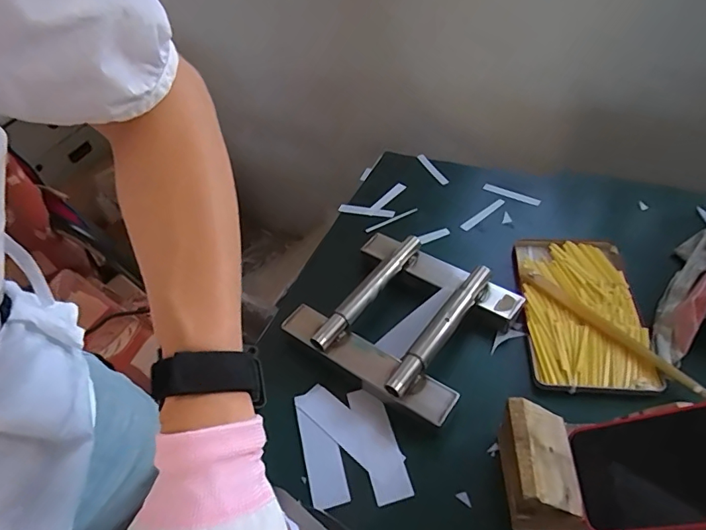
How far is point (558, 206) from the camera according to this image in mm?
624

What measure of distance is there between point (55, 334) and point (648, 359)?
0.53m

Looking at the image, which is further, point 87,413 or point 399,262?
point 399,262

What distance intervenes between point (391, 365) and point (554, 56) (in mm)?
1081

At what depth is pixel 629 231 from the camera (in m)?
0.66

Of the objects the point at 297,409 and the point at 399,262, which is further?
the point at 399,262

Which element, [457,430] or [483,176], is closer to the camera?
[457,430]

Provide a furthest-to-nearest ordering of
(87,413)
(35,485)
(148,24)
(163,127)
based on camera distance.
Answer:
(87,413)
(35,485)
(163,127)
(148,24)

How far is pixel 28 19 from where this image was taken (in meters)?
0.20

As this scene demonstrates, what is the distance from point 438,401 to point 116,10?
1.231ft

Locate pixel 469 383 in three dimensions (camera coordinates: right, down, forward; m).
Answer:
(0.117, 0.119, 0.482)

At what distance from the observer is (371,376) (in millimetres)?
460

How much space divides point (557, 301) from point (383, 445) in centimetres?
24.1

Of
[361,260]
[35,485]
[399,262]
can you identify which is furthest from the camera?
[361,260]

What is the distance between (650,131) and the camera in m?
1.26

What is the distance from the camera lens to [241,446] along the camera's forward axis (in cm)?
25.9

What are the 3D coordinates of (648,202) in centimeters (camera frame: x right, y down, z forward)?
(38.4, -8.1, 62.1)

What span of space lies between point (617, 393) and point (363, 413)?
0.24m

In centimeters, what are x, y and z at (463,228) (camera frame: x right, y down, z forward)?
(14.6, -4.8, 62.8)

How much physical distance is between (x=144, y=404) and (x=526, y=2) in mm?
1085

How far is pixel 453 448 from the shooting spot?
0.43 meters

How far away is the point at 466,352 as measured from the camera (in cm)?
51.0

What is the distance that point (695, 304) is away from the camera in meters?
0.47
